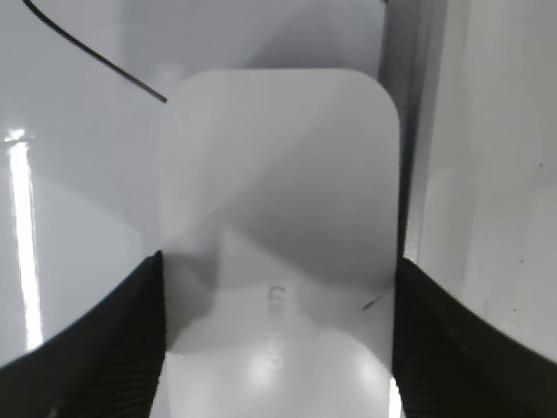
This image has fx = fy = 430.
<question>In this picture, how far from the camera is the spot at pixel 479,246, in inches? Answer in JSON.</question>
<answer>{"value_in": 5.9}</answer>
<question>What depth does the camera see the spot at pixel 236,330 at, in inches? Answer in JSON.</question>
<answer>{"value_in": 4.6}</answer>
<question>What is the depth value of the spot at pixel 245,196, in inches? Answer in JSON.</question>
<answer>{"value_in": 4.4}</answer>
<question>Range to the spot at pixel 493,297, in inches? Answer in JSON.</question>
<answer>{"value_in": 6.1}</answer>
